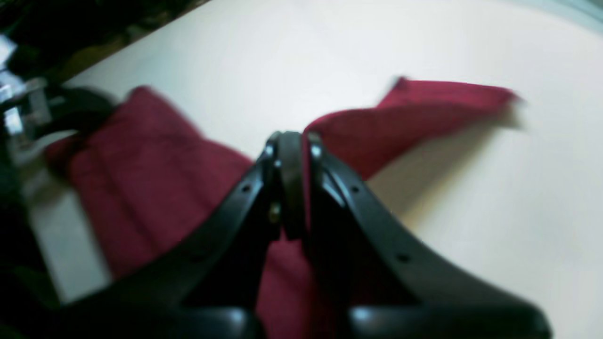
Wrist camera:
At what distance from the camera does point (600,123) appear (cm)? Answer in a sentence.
From the lens, point (600,123) is about 23.4 centimetres away.
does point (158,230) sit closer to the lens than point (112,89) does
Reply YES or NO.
YES
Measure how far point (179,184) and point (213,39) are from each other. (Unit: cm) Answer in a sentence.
Measured point to point, point (179,184) and point (213,39) are 31.2 centimetres apart.
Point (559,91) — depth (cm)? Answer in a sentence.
The image puts point (559,91) at a depth of 26.6 centimetres.
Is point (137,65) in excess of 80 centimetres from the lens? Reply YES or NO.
NO
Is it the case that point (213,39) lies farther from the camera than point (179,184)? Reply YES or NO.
YES
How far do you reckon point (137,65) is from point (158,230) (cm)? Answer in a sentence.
Measured point to point, point (137,65) and point (158,230) are 34.3 centimetres apart.
